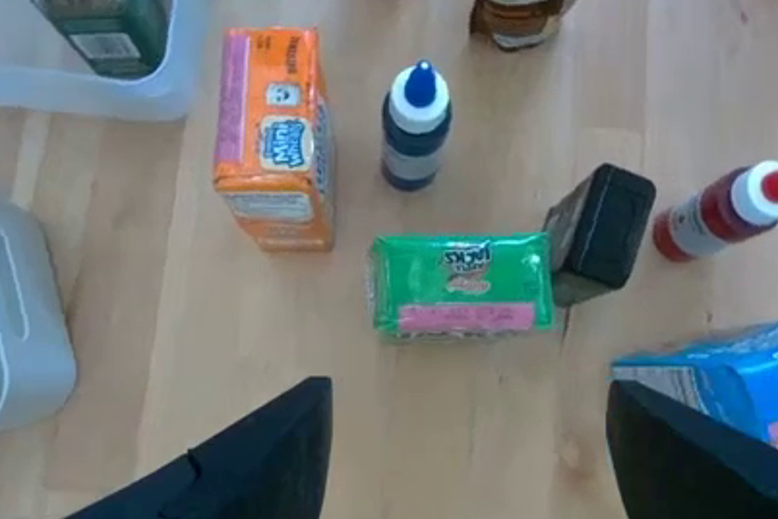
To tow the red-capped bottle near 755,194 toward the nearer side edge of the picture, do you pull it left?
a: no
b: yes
a
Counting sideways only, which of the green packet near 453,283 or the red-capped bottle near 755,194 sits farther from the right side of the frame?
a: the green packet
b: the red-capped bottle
a
